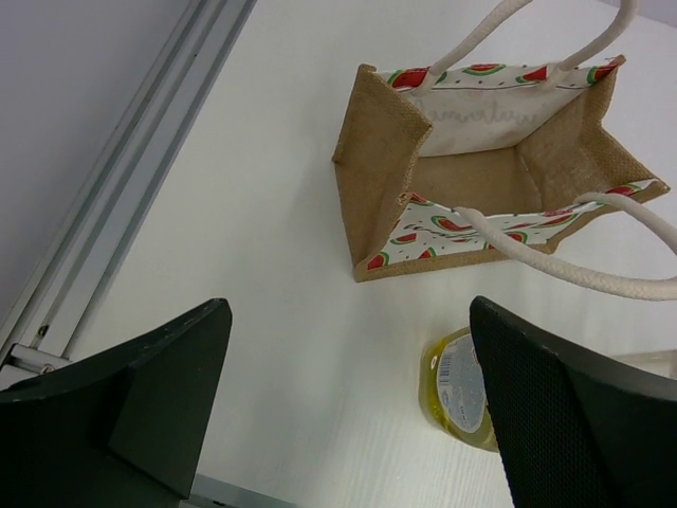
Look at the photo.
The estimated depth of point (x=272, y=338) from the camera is 382 mm.
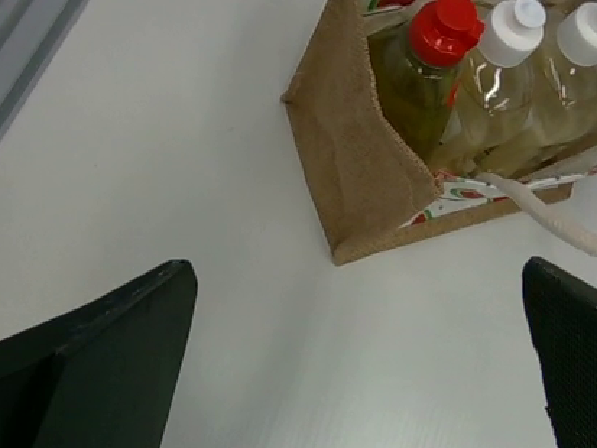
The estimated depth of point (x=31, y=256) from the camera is 382 mm.
